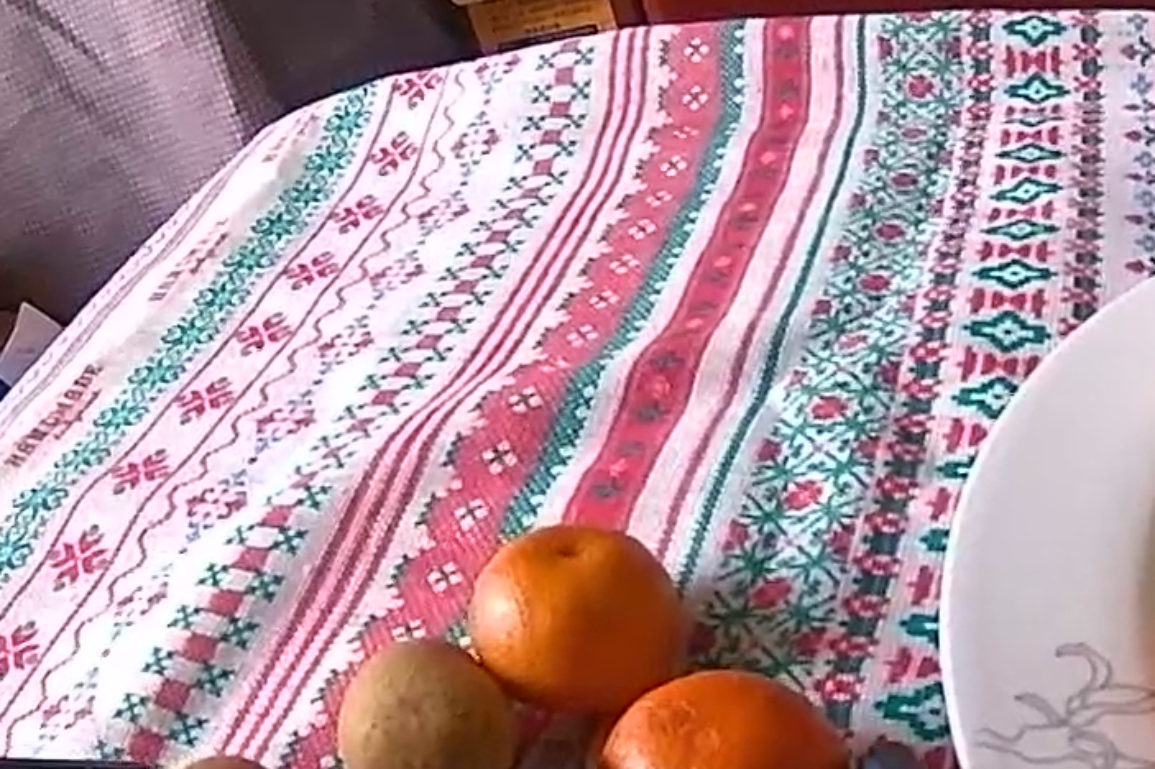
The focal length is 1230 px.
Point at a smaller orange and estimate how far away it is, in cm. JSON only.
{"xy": [575, 613], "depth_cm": 18.2}
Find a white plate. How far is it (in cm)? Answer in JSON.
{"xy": [1122, 516], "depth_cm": 18.8}
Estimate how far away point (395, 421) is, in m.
0.261
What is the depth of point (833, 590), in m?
0.200
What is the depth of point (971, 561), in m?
0.181
